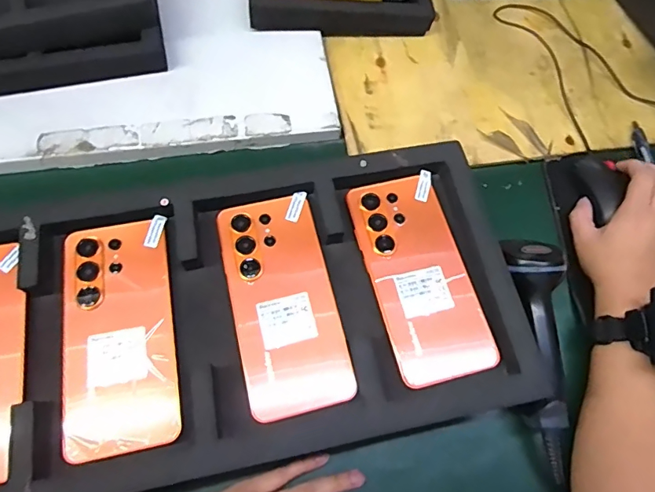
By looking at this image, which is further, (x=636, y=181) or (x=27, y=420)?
(x=636, y=181)

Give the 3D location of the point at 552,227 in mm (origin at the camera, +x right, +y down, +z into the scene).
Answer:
(239, -20, 472)

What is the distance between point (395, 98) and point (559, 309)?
0.291 m

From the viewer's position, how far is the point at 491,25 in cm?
57.5

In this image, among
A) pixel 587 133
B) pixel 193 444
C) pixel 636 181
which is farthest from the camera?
pixel 587 133

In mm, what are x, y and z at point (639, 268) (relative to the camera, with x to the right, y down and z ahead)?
(288, 21, 410)

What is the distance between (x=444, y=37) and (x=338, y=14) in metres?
0.140

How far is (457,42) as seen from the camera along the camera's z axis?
1.841 ft

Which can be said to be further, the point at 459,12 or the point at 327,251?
the point at 459,12

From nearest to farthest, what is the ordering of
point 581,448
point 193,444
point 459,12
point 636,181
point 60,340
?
point 193,444 → point 60,340 → point 581,448 → point 636,181 → point 459,12

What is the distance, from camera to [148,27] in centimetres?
48.3

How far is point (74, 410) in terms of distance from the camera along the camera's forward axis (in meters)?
0.306

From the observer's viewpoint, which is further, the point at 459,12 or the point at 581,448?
the point at 459,12

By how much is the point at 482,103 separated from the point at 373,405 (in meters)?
0.383

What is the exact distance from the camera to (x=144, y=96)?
475 millimetres

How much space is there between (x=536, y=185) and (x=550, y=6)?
0.942 ft

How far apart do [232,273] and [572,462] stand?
322 millimetres

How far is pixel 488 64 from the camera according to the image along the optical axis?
547 mm

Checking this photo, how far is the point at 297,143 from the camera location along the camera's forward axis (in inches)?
19.20

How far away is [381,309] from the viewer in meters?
0.347

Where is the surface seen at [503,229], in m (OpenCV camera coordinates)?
(0.187, -0.017, 0.471)

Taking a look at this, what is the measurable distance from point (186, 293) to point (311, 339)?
0.104 m

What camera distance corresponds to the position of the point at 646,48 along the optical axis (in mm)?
578
